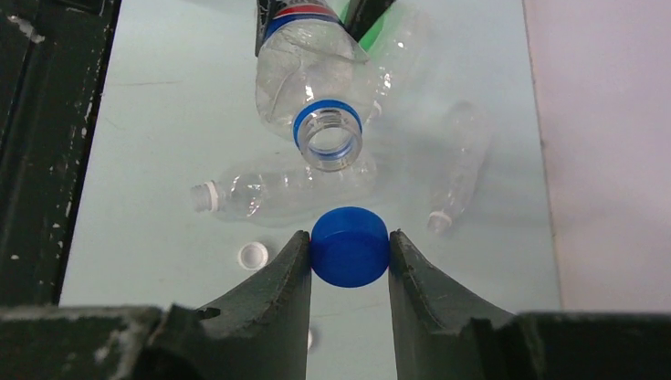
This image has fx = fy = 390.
The point at column 622, row 237 lies at roughly 60.0 centimetres from the camera.
From where the picture was taken, the point at column 472, row 205 is about 61.5 centimetres away.
The camera is separated from the point at column 380, row 326 by 49.2 centimetres.
The straight-line distance between the point at column 622, row 237 and the point at column 162, row 55 is 70.7 centimetres.
Comparing how far the point at column 153, row 269 and the point at column 257, row 182 are from the camera, the nearer is the point at column 153, row 269.
The z-distance from the camera to the point at column 162, row 55 is 45.3 centimetres.
The 3D distance between the point at column 250, row 163 and the point at column 153, row 269 comes to 15.4 centimetres.
The vector from the point at column 472, row 205 to the point at column 380, row 326 has a length of 25.1 centimetres.
